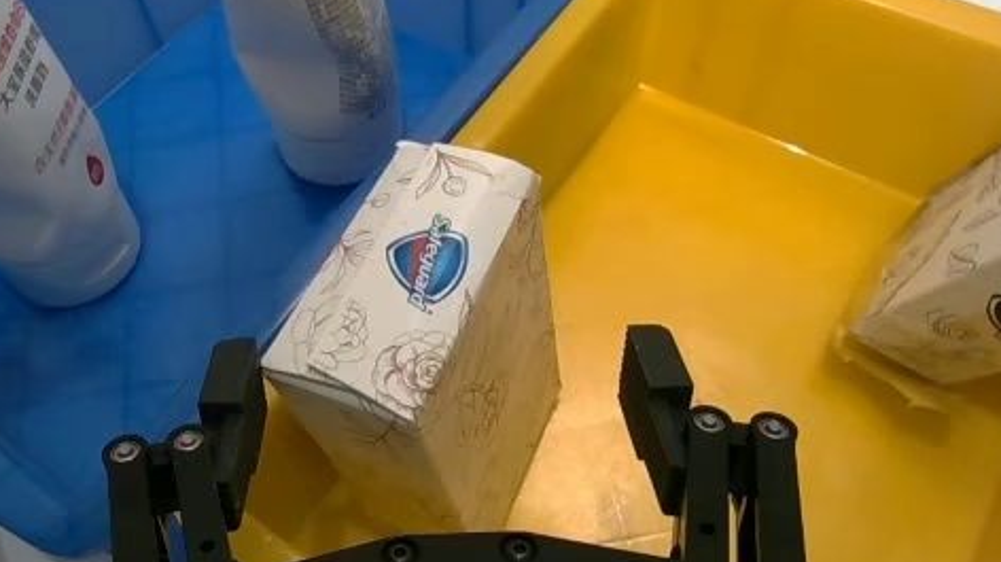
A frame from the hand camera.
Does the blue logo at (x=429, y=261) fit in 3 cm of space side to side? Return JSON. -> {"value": true}
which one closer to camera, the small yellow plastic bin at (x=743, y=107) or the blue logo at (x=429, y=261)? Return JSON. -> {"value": "blue logo"}
